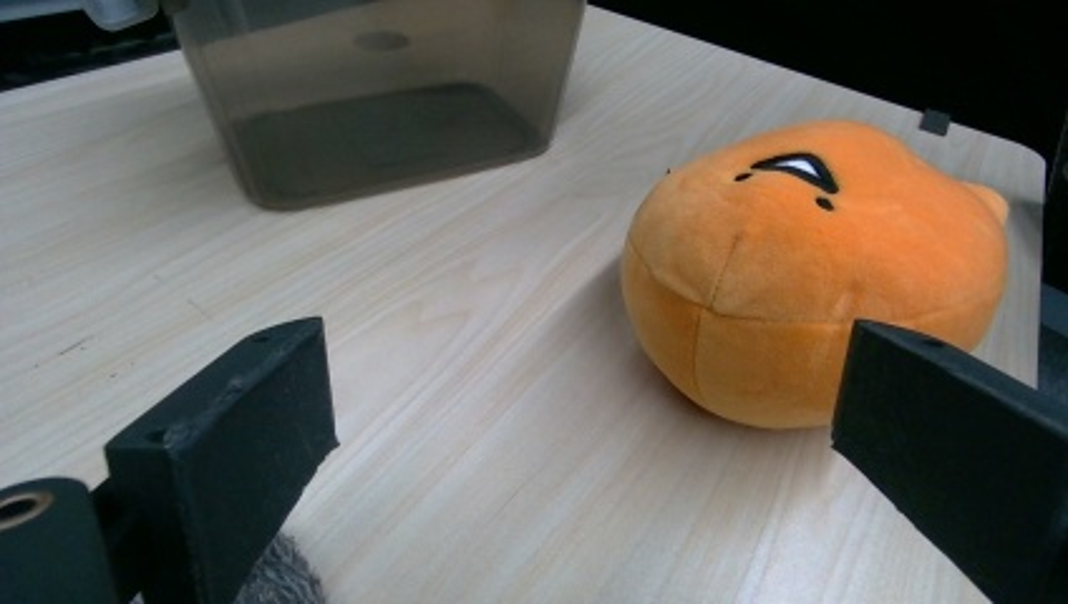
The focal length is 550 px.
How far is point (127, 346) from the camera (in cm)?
22.8
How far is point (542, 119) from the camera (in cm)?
34.7
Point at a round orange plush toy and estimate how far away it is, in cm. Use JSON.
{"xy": [807, 232], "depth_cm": 15.9}
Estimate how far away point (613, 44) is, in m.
0.529
